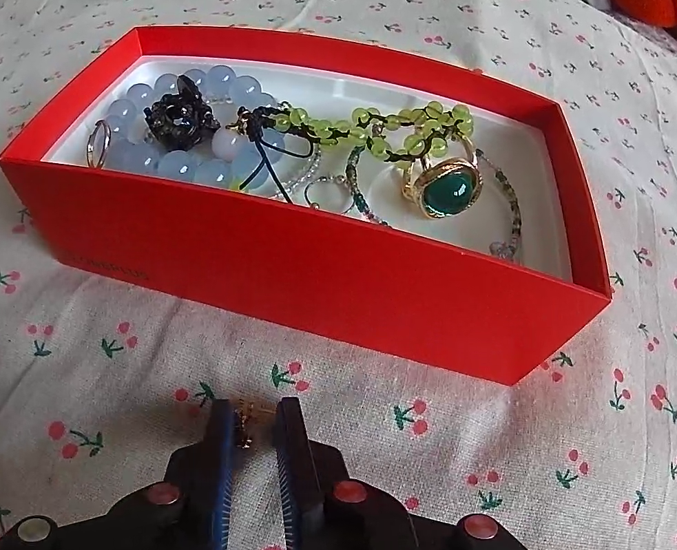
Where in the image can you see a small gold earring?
[243,420]

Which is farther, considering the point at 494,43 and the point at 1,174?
the point at 494,43

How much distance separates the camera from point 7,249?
0.438ft

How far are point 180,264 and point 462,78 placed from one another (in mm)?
121

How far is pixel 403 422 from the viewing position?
12.1cm

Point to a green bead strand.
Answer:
[366, 123]

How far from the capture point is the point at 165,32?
0.146 meters

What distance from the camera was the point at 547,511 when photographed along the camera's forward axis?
105mm

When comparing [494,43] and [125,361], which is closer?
[125,361]

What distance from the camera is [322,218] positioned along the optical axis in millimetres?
92

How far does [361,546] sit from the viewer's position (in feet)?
0.219

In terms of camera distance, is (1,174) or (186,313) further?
(1,174)

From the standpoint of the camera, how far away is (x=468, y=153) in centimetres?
11.9

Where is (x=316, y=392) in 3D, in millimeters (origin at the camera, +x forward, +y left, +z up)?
(124, 6, -35)

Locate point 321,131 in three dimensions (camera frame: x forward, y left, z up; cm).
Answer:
(12.6, 0.4, 4.4)

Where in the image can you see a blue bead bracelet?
(186, 157)

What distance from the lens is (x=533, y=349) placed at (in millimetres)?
113

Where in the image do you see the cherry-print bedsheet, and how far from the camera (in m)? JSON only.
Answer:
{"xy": [496, 440], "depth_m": 0.120}

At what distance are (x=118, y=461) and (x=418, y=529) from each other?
87mm

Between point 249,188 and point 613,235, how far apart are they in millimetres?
174

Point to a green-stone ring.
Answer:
[445,188]

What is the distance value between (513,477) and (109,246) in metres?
0.147
